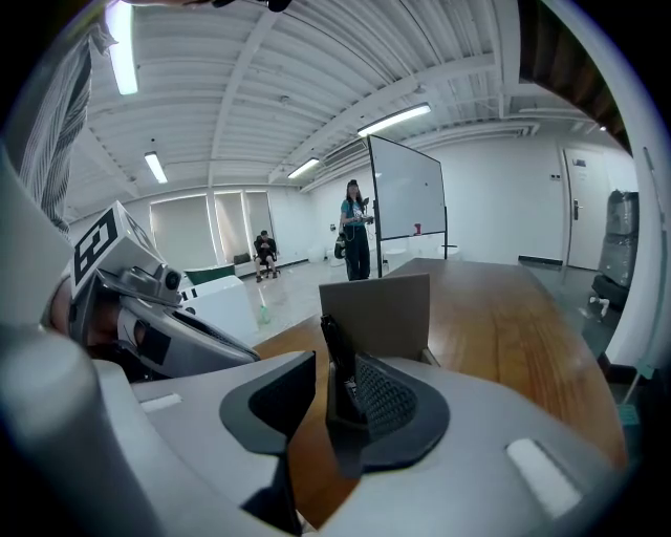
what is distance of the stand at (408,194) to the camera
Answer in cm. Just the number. 132
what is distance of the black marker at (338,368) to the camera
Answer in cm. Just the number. 12
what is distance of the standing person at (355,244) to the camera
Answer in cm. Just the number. 240
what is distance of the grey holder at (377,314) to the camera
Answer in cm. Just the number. 11
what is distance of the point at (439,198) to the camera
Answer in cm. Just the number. 161
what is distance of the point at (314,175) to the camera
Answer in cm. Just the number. 422
